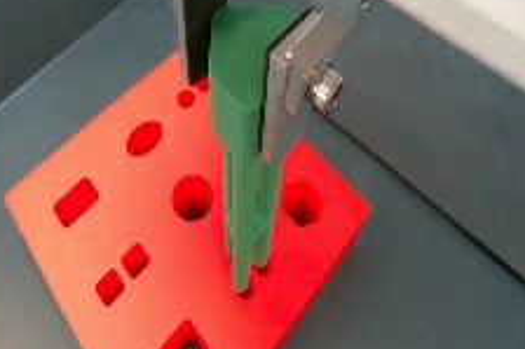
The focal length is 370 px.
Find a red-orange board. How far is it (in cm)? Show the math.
Pixel: (125, 221)
Edge pixels: (36, 169), (280, 343)
Span in pixels = √((280 − 36)² + (343 − 169)²) = 300 px
Actual span ≈ 23.9 cm
Depth = focal length × actual span ÷ span in pixels = 370 × 23.9 ÷ 300 = 29.5 cm
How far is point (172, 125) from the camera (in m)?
0.353
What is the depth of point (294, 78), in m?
0.112
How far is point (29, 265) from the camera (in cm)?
34.3
